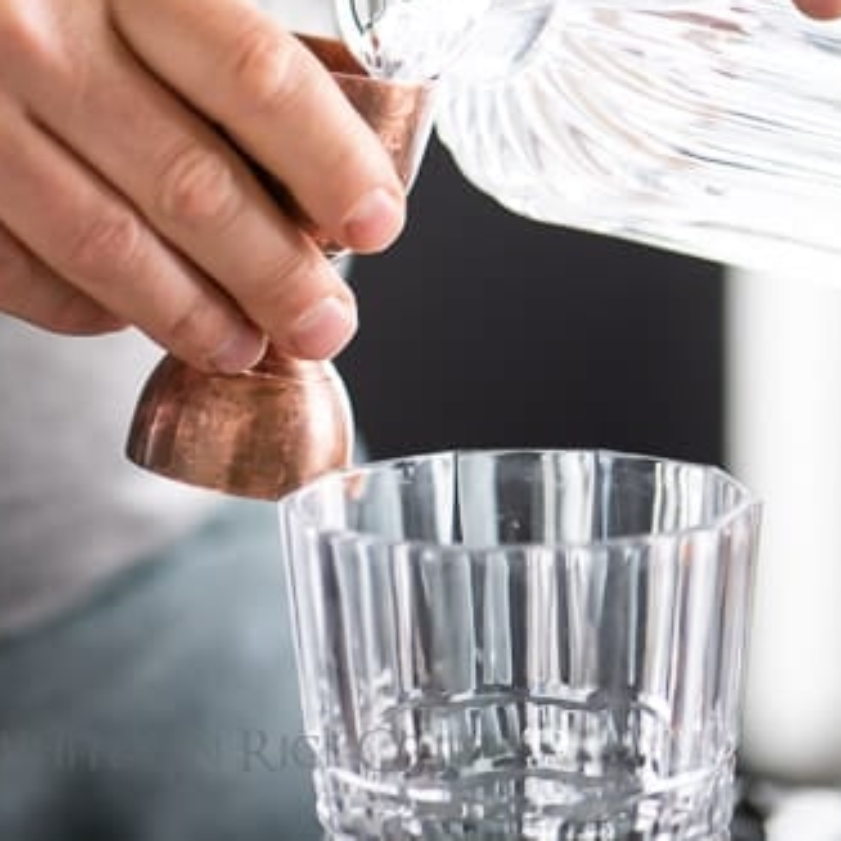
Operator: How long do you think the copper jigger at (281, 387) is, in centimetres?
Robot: 8.6
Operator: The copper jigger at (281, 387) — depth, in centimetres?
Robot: 70.3
